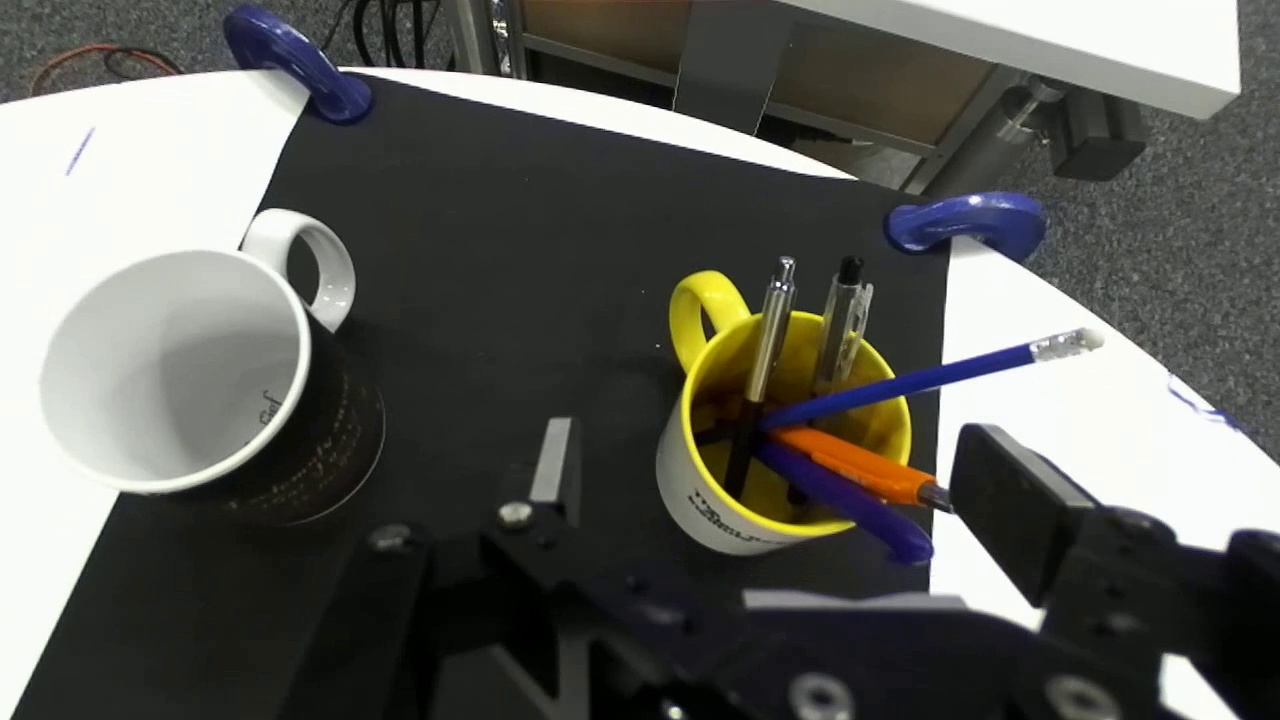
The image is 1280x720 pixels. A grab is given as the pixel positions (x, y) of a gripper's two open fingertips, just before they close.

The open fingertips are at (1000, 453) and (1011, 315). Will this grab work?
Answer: No

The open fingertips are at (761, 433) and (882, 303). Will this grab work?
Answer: Yes

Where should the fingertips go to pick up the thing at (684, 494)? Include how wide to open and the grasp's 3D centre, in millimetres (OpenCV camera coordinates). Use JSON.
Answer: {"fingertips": [[792, 390], [882, 292]], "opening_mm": 56, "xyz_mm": [78, -7, 256]}

